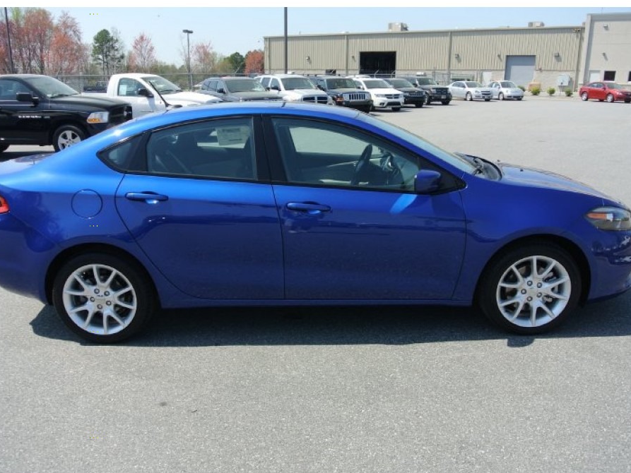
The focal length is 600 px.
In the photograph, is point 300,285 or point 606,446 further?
point 300,285

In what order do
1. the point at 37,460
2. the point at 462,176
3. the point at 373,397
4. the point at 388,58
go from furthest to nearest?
the point at 388,58
the point at 462,176
the point at 373,397
the point at 37,460

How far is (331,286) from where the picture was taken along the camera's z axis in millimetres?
4135

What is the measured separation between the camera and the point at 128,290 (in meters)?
4.15

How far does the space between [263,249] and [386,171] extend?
1012 millimetres

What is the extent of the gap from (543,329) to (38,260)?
355 centimetres

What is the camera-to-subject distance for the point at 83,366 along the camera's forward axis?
3916 millimetres

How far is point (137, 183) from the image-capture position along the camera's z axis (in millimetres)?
4057

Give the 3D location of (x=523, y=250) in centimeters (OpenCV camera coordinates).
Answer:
(143, 9, 410)

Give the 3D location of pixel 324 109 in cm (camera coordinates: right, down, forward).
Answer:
(7, -93, 439)

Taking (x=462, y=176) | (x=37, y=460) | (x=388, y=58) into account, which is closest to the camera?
(x=37, y=460)

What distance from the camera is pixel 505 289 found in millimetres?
4200

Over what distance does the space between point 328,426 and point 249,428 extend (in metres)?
0.43

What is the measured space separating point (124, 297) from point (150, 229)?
22.2 inches

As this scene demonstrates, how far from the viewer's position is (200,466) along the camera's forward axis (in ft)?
9.47

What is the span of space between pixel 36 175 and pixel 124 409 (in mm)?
1841

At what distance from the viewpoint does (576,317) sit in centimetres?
461

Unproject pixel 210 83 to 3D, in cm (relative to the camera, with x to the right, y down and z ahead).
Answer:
(-367, -533, 2090)

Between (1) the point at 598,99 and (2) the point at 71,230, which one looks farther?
(1) the point at 598,99

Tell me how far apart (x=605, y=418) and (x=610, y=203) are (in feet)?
5.53

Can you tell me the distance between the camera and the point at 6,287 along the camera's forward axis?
13.9 feet

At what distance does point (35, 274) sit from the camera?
4111mm

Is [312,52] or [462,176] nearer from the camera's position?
[462,176]
